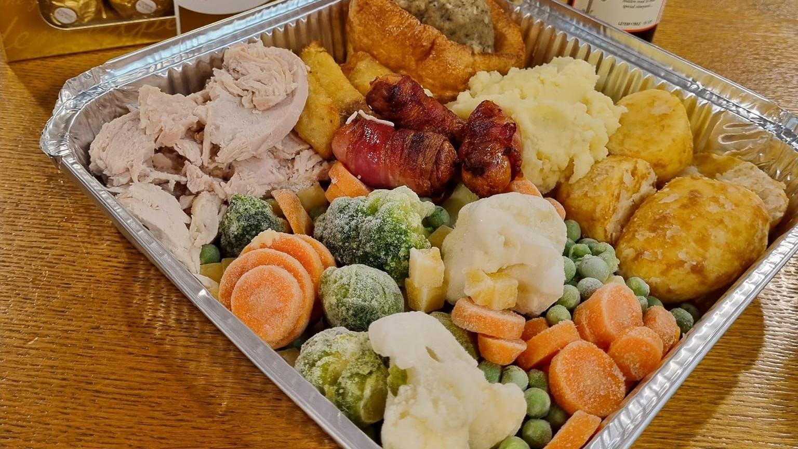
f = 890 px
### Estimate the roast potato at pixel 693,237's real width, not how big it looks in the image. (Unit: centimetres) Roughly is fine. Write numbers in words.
Four centimetres.

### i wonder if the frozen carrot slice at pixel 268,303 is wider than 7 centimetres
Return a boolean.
False

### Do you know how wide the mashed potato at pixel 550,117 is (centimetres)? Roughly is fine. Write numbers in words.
Six centimetres.

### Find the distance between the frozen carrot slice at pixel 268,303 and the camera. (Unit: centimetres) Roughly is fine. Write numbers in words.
Thirty centimetres.

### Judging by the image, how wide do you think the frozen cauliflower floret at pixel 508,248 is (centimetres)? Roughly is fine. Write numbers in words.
Four centimetres.

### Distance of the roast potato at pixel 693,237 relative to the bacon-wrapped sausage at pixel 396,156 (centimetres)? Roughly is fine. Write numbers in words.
Twelve centimetres.

